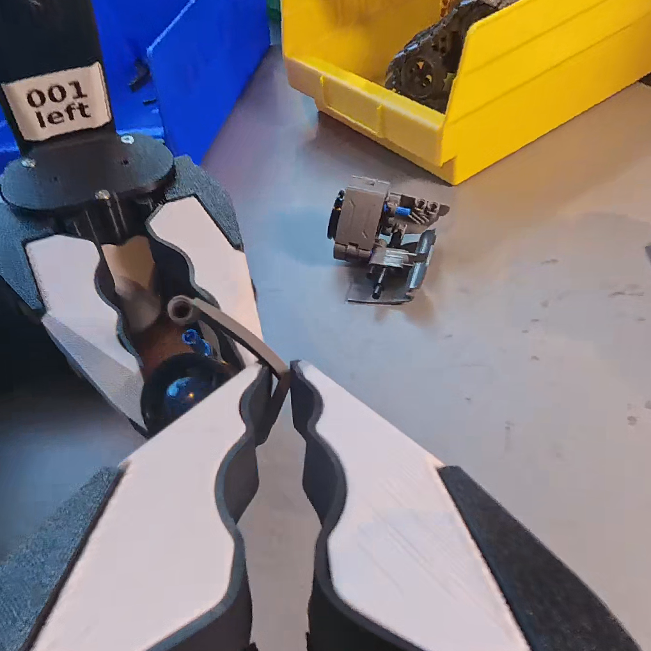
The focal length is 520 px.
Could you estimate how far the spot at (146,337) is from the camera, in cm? 25.0
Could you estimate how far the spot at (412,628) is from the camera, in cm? 6.2
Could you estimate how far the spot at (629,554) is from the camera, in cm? 20.5
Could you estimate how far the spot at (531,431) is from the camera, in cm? 25.1
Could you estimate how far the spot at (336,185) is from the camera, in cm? 42.9
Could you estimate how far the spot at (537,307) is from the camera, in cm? 30.7
